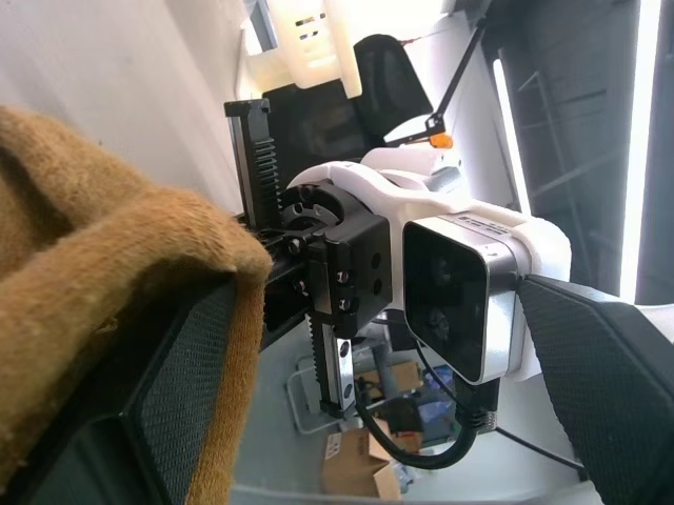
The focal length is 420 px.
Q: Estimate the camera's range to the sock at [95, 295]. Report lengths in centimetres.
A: 6.1
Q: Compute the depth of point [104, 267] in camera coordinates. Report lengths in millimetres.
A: 62
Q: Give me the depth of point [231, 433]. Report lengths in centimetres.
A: 9.4
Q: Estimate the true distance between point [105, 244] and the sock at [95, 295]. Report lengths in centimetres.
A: 0.8
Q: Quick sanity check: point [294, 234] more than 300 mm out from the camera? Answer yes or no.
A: No
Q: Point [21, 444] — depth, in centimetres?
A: 5.3
